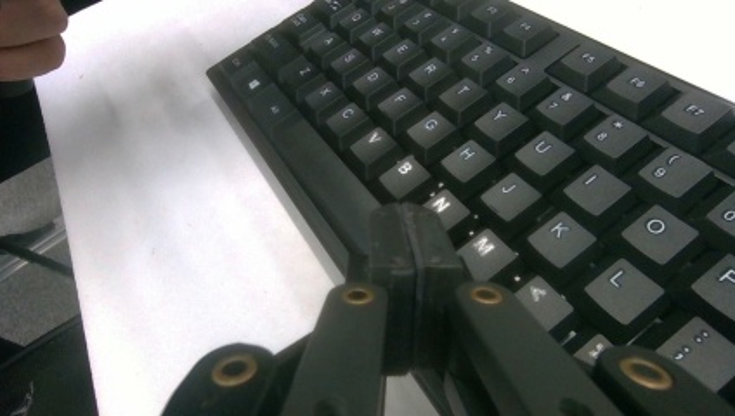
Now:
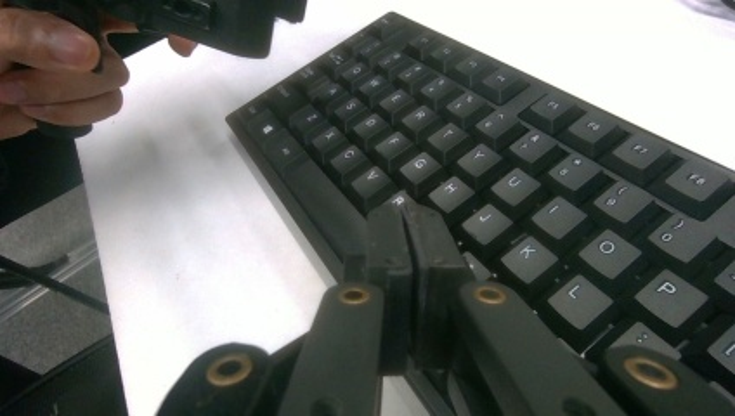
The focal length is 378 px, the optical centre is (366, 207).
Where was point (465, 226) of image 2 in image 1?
[484, 198]
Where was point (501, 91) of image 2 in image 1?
[526, 41]
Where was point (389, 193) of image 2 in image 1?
[394, 159]
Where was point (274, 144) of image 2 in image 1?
[262, 102]
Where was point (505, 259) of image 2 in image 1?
[532, 238]
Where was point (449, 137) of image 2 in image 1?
[465, 95]
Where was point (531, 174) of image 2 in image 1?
[562, 138]
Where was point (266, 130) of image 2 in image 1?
[252, 86]
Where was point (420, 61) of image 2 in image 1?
[429, 7]
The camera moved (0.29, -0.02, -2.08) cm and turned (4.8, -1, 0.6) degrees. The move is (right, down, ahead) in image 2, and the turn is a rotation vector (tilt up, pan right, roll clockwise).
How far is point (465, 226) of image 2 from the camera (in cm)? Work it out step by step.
Match in image 1: (484, 198)
Lens distortion: small
With the camera's turn undone = (484, 198) rotated by (-4.8, 1, -0.6) degrees = (492, 228)
Shift in x = 492 − 465 = 27 px
Pixels from centre = 492 − 366 = 126 px
Depth = (focal length × move right − pixels from centre × move ahead) / shift = (378 × 0.29 − 126 × (-2.08)) / 27 = (109.62 − (-262.08)) / 27 = 371.7 / 27 = 13.8 cm
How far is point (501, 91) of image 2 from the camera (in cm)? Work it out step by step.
Match in image 1: (526, 41)
Lens distortion: small
With the camera's turn undone = (526, 41) rotated by (-4.8, 1, -0.6) degrees = (527, 75)
Shift in x = 527 − 501 = 26 px
Pixels from centre = 527 − 366 = 161 px
Depth = (focal length × move right − pixels from centre × move ahead) / shift = (378 × 0.29 − 161 × (-2.08)) / 26 = (109.62 − (-334.88)) / 26 = 444.5 / 26 = 17.1 cm
